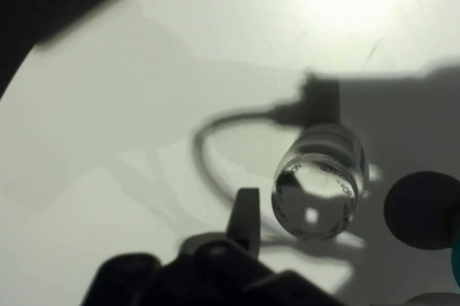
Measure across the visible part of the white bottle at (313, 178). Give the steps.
True size: about 4.0 cm
Endpoints: (278, 165), (361, 196)
Apparent size = sqrt((361 - 278)^2 + (196 - 165)^2) = 89 px
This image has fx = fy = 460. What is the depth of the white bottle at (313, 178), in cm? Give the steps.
Depth = focal length * true size / apparent size = 460 * 4.0 / 89 = 20.7 cm
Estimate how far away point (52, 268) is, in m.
0.349
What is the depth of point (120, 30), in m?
0.302
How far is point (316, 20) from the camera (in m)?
0.279
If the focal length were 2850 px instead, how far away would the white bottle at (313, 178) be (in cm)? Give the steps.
Depth = focal length * true size / apparent size = 2850 * 4.0 / 89 = 128.1 cm
